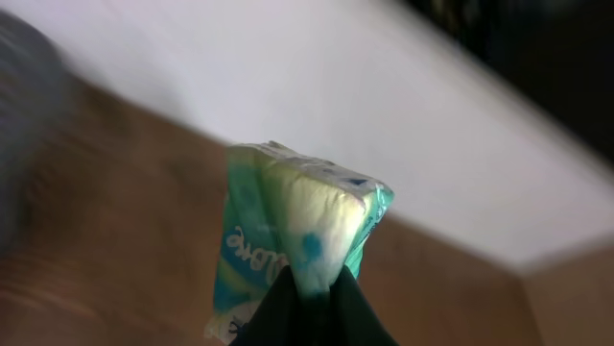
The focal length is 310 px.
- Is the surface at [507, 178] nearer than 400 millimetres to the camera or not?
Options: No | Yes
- No
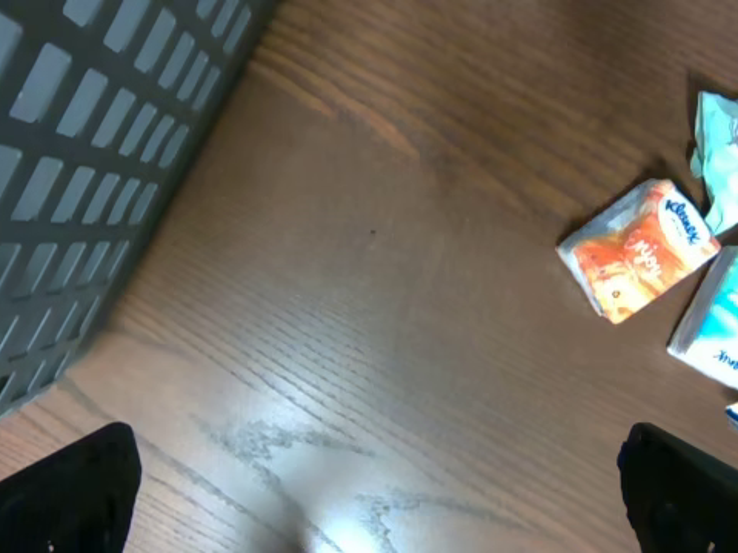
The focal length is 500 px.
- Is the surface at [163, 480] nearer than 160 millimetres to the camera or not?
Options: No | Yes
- No
